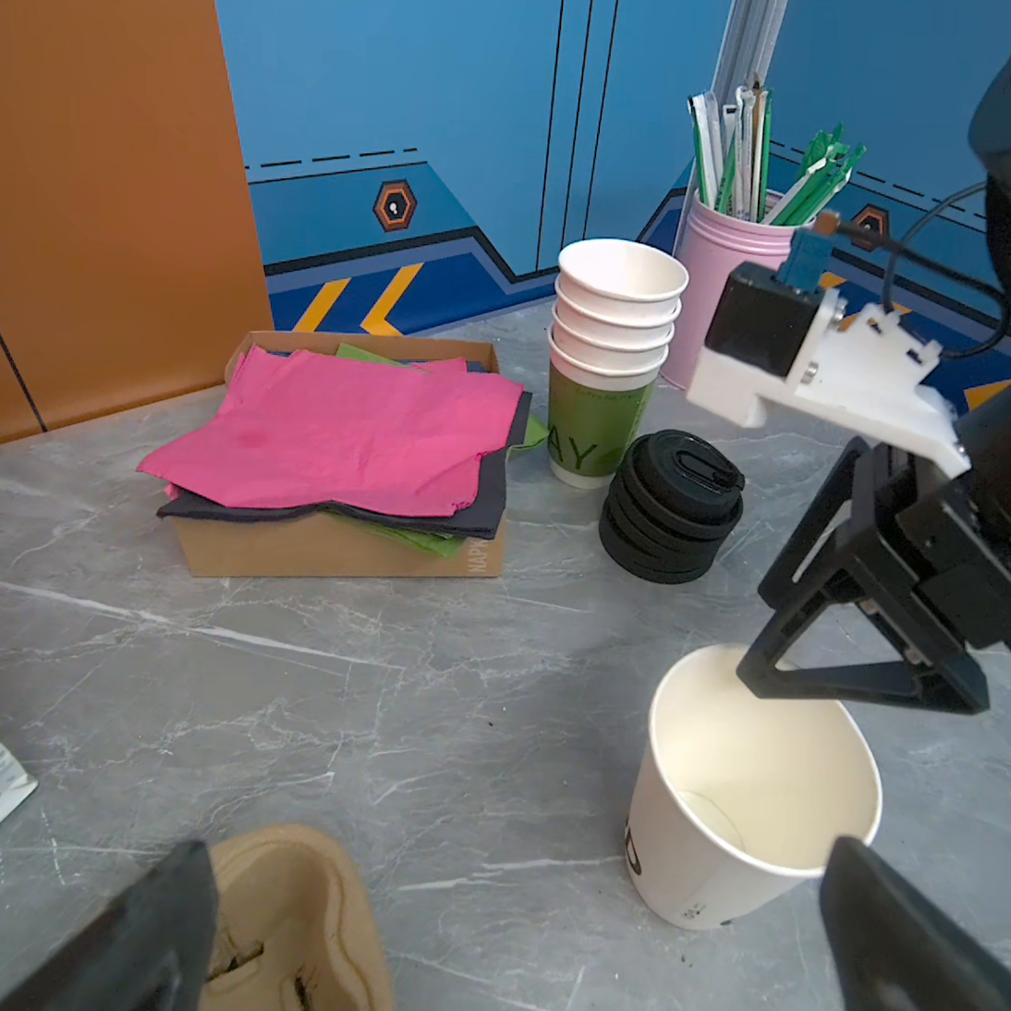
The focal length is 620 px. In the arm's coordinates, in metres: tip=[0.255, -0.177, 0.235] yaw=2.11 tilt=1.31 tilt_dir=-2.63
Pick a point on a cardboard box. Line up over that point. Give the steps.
Cardboard box: at (318, 543)
Spot straight below the gripper: below the picture
Error right in the picture ≈ -0.106 m
Error up in the picture ≈ 0.251 m
Picture right, in the arm's axes = (cos(yaw), sin(yaw)) = (cos(2.11), sin(2.11)) = (-0.513, 0.858)
Picture up, in the arm's axes = (-sin(yaw), cos(yaw)) = (-0.858, -0.513)
Move = error right × picture right + error up × picture up = -0.106 × (-0.513, 0.858) + 0.251 × (-0.858, -0.513) = (-0.161, -0.220) m
Goal = tip + move = (0.255, -0.177) + (-0.161, -0.220) = (0.094, -0.397) m
Length of the move = √((-0.161)² + (-0.220)²) = 0.273 m
Lined up before the move (within 0.02 m)? 0.273 ≥ 0.02, so no
